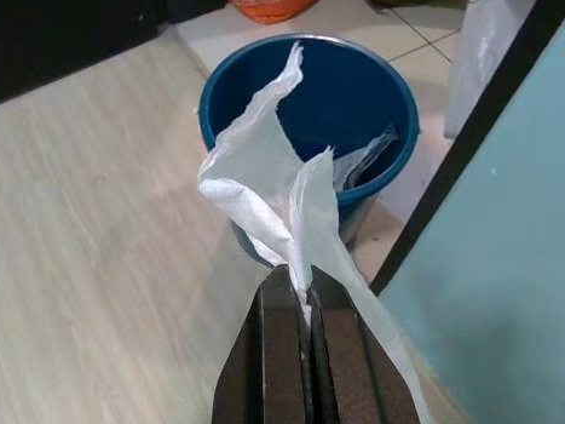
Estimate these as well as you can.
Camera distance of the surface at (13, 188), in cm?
Approx. 89.4 centimetres.
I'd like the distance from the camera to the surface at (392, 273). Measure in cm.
Approx. 66.5 centimetres.
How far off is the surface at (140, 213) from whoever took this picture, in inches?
Approx. 34.8 inches.
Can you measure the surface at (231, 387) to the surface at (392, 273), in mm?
Approx. 612 millimetres.
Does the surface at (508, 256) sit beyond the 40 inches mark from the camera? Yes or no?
No.
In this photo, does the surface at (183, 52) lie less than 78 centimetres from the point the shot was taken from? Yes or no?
No.
